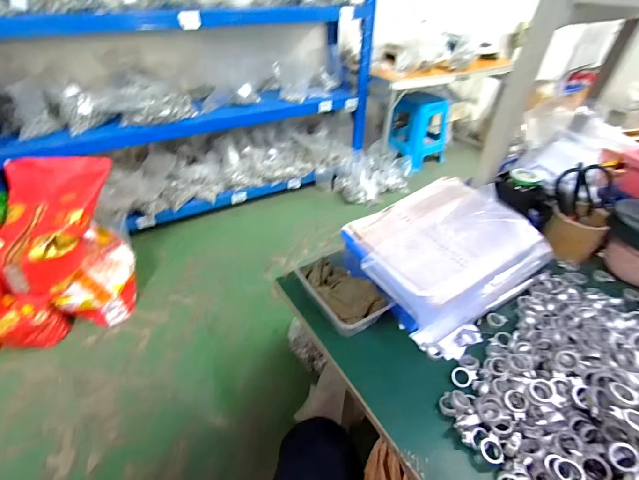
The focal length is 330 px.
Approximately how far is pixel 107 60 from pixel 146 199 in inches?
26.97

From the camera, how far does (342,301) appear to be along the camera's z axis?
0.514m

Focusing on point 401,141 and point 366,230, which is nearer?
point 366,230

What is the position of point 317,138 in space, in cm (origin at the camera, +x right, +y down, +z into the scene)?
(-1.4, -65.7, 212.0)

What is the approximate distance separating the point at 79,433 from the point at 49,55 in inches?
61.71

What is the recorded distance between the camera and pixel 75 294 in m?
1.334

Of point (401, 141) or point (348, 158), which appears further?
point (401, 141)

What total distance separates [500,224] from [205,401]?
1082 mm

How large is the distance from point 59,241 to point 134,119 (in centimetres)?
67.3

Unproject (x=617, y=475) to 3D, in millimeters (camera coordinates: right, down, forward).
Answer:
(292, 230, 321)

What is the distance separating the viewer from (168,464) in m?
0.995

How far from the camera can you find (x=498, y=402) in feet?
1.358

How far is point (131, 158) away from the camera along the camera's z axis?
1.747 meters

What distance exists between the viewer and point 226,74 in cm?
190.7

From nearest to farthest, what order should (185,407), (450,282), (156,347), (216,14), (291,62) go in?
(450,282)
(185,407)
(156,347)
(216,14)
(291,62)

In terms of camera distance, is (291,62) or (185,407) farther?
(291,62)

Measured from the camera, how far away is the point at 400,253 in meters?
0.541

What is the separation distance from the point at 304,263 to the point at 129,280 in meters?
1.249

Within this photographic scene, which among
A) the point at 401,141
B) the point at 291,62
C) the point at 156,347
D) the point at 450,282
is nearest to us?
the point at 450,282

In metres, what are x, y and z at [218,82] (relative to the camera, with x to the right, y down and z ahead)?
(-0.590, -0.920, 1.907)

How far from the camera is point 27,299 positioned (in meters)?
1.260

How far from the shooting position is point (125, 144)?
1637 millimetres

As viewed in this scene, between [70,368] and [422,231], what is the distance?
1406 millimetres
